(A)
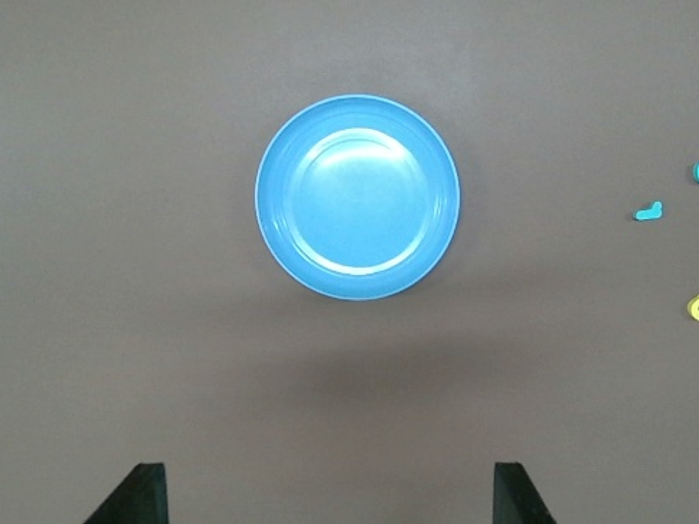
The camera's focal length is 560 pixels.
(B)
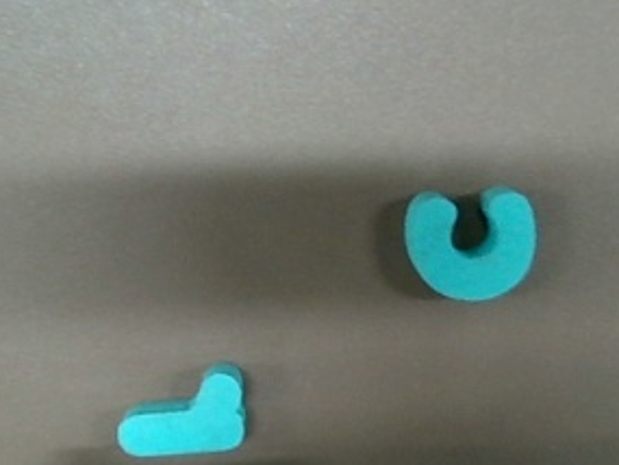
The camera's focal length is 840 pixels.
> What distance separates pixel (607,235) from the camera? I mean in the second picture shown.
Pixel (607,235) sits 0.174 m from the camera.
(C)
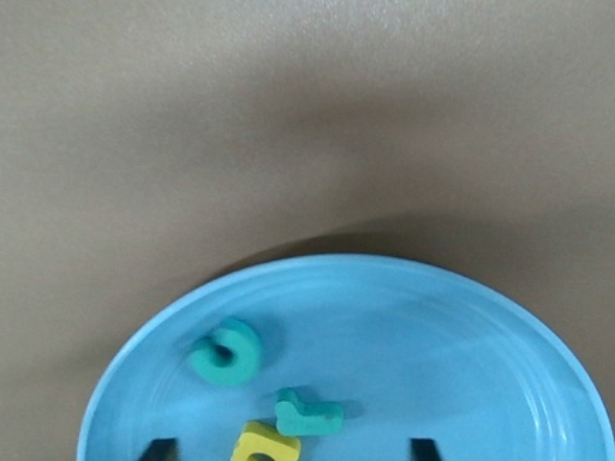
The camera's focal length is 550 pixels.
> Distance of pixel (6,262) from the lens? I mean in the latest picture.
The distance between the lens and pixel (6,262) is 0.204 m.
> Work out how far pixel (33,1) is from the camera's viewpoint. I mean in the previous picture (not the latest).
The distance from the camera to pixel (33,1) is 0.162 m.
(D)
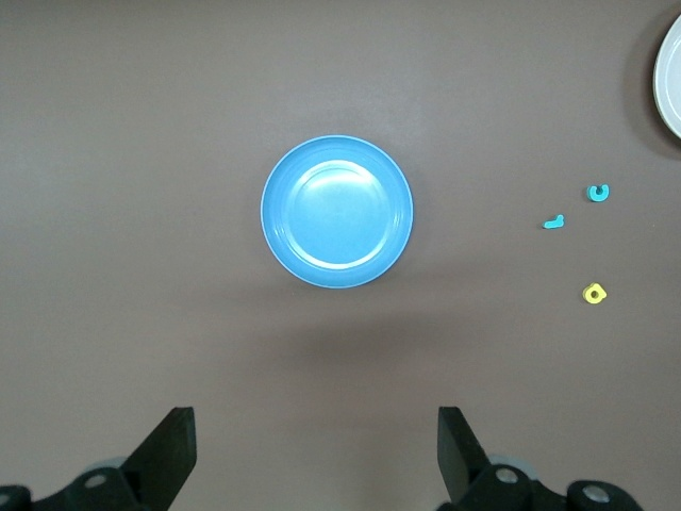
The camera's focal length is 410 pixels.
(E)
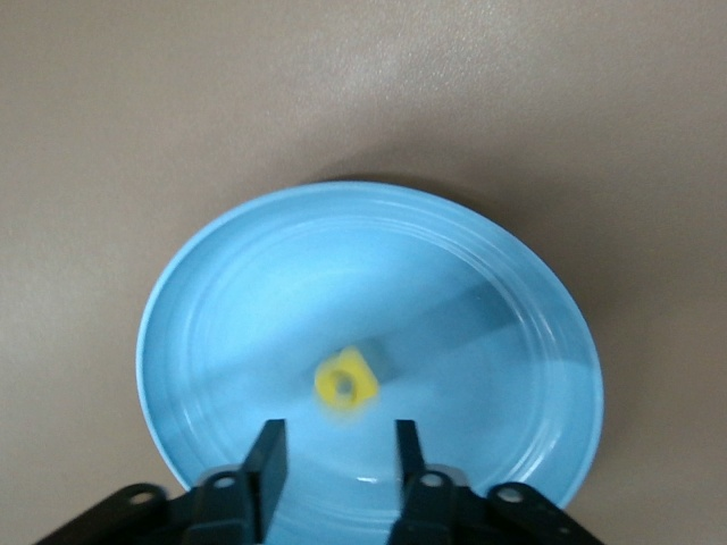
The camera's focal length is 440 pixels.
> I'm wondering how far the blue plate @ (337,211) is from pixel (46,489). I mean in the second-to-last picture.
Going straight from pixel (46,489) to the blue plate @ (337,211) covers 0.633 m.
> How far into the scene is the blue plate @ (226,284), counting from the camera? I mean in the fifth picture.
The distance between the lens and the blue plate @ (226,284) is 0.189 m.
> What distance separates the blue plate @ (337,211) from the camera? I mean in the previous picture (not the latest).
The camera sees the blue plate @ (337,211) at a depth of 0.550 m.
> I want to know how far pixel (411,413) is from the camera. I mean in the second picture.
The distance from the camera to pixel (411,413) is 0.179 m.
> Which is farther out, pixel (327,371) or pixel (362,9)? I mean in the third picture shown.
Checking pixel (327,371) against pixel (362,9), the farther from the camera turns out to be pixel (327,371).
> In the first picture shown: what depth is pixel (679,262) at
The picture puts pixel (679,262) at a depth of 0.548 m.
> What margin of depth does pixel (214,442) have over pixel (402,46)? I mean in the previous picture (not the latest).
The additional distance from the camera to pixel (214,442), beyond pixel (402,46), is 0.102 m.
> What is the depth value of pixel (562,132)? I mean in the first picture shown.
Pixel (562,132) has a depth from the camera of 0.536 m.
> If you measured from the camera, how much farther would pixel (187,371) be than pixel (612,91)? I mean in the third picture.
Behind pixel (612,91), at a greater camera distance, sits pixel (187,371), by 0.027 m.
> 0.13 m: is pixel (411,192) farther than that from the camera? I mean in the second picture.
yep
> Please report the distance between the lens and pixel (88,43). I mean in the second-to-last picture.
In camera coordinates, pixel (88,43) has a depth of 0.535 m.
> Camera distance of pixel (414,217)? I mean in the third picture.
The camera sees pixel (414,217) at a depth of 0.191 m.
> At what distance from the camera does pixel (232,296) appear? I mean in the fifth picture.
From the lens, pixel (232,296) is about 0.192 m away.
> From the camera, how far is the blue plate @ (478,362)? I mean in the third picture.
Looking through the camera, the blue plate @ (478,362) is about 0.195 m away.
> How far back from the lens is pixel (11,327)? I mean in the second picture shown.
Pixel (11,327) appears at a camera distance of 0.173 m.
